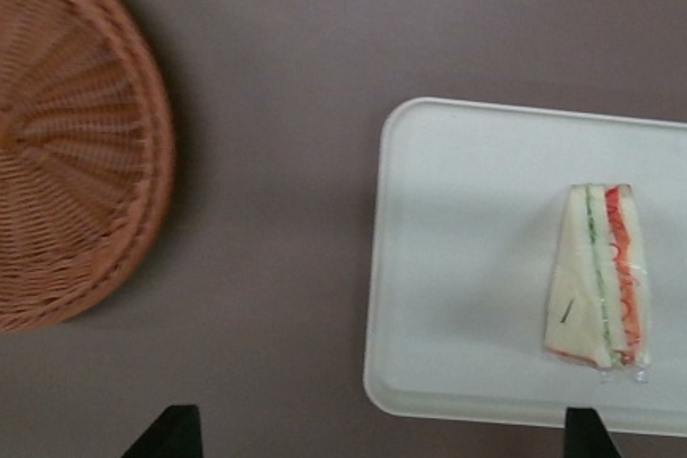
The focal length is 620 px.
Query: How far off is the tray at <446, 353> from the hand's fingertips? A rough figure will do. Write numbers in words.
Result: Thirty-six centimetres.
